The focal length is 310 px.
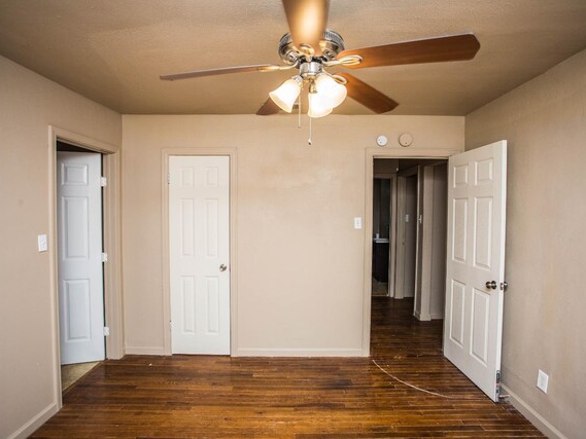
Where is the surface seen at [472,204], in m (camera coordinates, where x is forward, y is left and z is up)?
(2.62, -1.54, 0.13)

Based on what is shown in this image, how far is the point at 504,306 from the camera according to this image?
2451 mm

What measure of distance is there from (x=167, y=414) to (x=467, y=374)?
2482 millimetres

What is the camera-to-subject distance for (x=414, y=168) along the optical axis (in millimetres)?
4431

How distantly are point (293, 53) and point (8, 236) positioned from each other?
205cm

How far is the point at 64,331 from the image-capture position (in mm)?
2977

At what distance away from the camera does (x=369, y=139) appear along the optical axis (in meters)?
3.07

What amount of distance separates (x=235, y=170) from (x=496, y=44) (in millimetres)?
2257

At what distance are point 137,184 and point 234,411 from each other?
2.26 m

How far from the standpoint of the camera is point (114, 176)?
3049 millimetres

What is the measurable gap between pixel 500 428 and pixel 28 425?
316cm

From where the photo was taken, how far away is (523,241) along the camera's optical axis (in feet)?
7.44

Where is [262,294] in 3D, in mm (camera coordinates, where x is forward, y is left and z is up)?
(3127, 310, -758)

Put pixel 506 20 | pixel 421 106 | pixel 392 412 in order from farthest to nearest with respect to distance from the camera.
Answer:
pixel 421 106 > pixel 392 412 > pixel 506 20

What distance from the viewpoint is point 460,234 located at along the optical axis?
278cm

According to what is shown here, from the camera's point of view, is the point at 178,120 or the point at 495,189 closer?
the point at 495,189

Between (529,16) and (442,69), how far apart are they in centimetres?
60

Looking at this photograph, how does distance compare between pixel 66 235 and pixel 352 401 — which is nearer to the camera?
pixel 352 401

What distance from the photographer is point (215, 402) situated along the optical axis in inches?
94.5

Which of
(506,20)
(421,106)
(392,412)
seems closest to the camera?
(506,20)

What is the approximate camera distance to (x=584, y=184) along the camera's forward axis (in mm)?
1786

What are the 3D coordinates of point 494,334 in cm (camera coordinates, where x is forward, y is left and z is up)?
(233, -154, -88)

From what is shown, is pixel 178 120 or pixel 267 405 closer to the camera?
pixel 267 405
